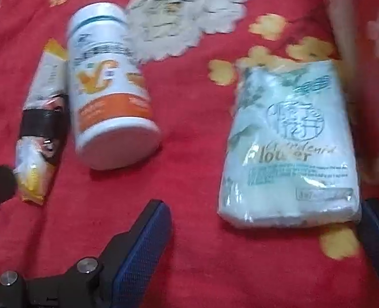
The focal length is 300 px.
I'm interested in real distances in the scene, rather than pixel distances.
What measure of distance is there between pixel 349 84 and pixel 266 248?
0.086 meters

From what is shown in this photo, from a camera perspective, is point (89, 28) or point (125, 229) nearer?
point (125, 229)

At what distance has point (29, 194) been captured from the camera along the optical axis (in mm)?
183

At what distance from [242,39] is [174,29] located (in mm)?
52

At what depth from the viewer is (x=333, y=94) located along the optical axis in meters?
0.116

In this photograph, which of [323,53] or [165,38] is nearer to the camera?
[323,53]

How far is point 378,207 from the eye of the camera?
0.093 metres

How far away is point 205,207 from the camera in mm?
140

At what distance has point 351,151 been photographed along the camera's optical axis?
0.338 ft

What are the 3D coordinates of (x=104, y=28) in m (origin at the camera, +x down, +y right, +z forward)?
(-0.079, -0.060, 0.181)

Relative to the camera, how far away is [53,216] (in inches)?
7.42

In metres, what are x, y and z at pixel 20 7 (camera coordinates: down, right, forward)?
(-0.196, -0.262, 0.353)

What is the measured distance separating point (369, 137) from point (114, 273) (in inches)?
4.21

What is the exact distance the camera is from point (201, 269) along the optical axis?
0.128m

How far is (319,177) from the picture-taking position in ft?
0.339

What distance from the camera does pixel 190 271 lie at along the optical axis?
13.0 cm

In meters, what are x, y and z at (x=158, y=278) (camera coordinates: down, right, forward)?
(0.059, -0.017, 0.136)

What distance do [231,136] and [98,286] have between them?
83mm

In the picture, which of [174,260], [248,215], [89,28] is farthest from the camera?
[89,28]

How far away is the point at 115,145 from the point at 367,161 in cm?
12.6

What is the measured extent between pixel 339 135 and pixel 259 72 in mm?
50

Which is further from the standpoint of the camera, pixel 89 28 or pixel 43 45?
pixel 43 45

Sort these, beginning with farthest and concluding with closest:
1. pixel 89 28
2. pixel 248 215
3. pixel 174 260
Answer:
pixel 89 28 > pixel 174 260 > pixel 248 215
